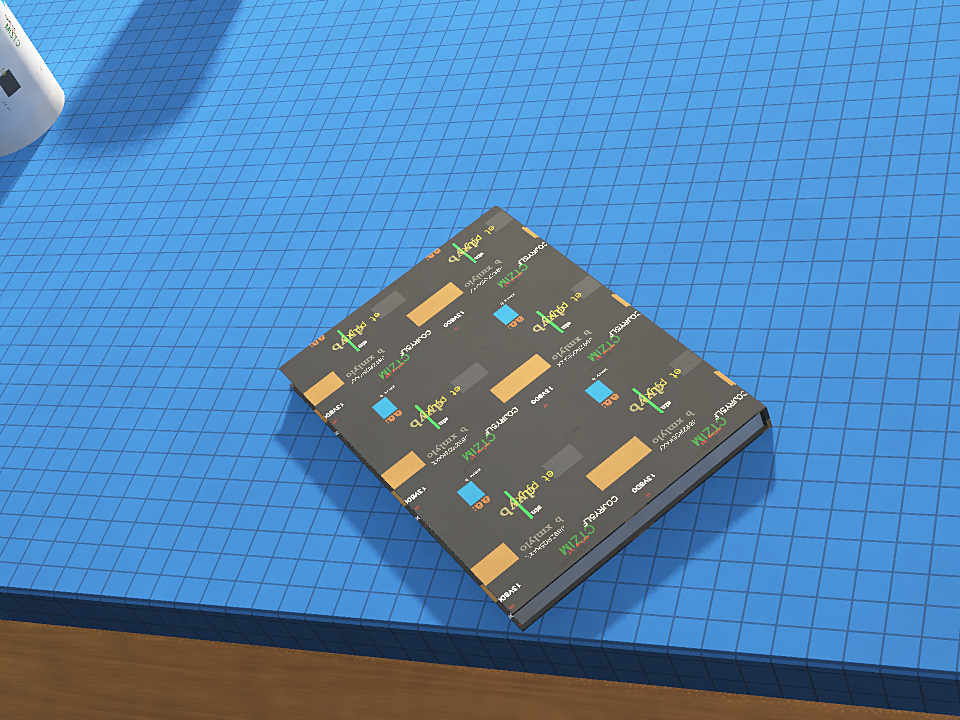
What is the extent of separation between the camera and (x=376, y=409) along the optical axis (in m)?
0.67

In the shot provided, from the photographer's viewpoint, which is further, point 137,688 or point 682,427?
point 137,688

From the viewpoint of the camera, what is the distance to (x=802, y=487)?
1.932 ft

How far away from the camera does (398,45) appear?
0.86 meters

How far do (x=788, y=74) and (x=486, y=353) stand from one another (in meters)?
0.21

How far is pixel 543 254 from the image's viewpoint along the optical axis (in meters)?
0.70

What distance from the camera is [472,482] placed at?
0.62 m

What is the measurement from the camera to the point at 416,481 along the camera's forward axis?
0.63m

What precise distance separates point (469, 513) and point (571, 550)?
48mm

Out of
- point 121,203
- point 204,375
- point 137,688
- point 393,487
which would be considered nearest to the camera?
point 393,487

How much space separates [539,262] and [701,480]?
0.458 feet

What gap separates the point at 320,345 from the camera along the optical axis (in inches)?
27.69

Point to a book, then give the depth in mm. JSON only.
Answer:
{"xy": [522, 410], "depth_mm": 640}

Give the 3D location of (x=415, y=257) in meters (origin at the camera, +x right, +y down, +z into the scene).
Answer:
(-0.031, -0.049, 0.742)

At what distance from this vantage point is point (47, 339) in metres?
0.79

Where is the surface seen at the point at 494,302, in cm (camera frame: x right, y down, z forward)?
(0.6, -2.5, 68.6)

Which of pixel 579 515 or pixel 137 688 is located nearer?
pixel 579 515

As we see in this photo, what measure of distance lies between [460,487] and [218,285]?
0.696 ft
